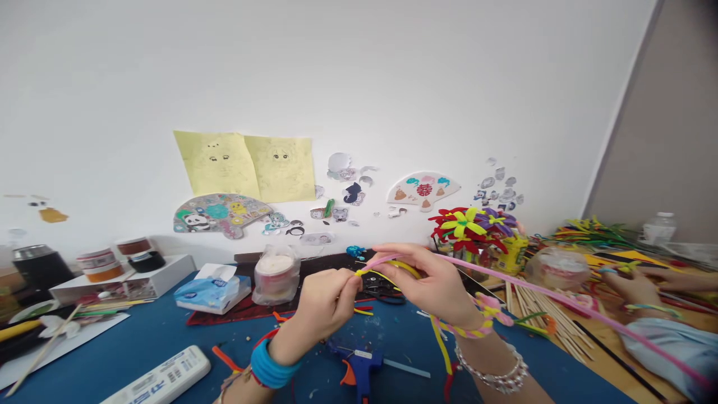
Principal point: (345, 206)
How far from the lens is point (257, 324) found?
40.1 centimetres

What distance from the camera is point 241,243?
69.1 centimetres

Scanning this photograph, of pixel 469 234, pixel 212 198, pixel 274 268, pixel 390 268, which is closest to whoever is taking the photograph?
pixel 390 268

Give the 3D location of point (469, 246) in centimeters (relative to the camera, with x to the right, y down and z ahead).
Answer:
(36.0, 15.3, 51.5)

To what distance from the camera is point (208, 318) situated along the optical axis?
1.362 ft

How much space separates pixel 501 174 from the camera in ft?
2.666

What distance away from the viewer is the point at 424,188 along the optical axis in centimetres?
74.1

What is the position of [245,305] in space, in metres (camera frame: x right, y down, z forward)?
(-0.257, 0.335, 0.454)

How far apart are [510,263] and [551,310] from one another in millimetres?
206

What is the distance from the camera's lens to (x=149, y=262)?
56.2cm

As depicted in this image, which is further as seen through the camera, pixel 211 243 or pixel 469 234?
pixel 211 243

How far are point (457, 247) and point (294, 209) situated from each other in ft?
1.893

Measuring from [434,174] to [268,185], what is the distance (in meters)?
0.658

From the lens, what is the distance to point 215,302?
418 millimetres

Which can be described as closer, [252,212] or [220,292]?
[220,292]

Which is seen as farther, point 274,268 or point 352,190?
point 352,190

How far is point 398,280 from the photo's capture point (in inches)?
7.29

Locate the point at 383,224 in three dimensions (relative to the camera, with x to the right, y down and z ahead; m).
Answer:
(0.159, 0.104, 0.755)

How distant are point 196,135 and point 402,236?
888mm

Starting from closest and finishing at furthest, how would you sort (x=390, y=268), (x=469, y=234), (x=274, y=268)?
(x=390, y=268), (x=274, y=268), (x=469, y=234)

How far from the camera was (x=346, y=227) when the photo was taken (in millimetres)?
733

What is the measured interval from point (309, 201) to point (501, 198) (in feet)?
2.957

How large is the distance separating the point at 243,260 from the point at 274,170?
18.03 inches
